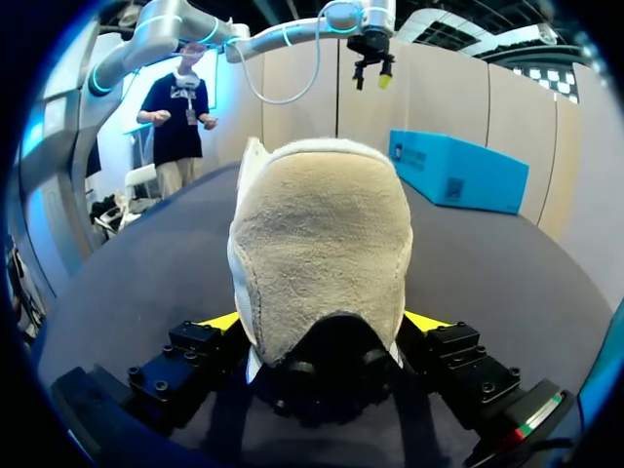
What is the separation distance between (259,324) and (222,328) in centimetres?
3.2

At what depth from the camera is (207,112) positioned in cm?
105.9

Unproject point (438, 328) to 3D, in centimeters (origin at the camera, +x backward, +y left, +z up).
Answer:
(-7.7, -5.2, -4.0)

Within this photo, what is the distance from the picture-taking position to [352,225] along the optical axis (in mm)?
65

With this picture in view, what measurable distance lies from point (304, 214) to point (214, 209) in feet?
1.083

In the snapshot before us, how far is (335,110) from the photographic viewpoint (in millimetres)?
1414

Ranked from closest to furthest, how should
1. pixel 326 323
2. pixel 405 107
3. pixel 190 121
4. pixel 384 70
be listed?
pixel 326 323, pixel 384 70, pixel 190 121, pixel 405 107

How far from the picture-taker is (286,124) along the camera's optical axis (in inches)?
63.83

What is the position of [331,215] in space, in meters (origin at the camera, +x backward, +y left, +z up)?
(-0.064, -0.002, 0.007)

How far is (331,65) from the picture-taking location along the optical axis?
120.8 cm

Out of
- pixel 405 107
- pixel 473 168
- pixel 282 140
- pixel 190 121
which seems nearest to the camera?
pixel 473 168

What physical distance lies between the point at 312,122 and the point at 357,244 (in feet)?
5.795

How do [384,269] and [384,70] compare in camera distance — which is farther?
[384,70]

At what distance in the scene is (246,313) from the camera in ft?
0.238

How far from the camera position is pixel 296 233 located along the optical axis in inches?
2.58

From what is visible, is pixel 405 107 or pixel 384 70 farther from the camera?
pixel 405 107

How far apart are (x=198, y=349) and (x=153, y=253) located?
0.229 meters

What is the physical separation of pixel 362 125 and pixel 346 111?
173mm

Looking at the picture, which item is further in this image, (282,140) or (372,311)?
(282,140)

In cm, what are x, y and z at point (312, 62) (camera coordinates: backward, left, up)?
(-123.2, 10.8, 146.8)

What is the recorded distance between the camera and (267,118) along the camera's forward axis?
1649mm

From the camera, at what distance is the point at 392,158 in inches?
23.74

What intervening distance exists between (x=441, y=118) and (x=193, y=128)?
1.966 m
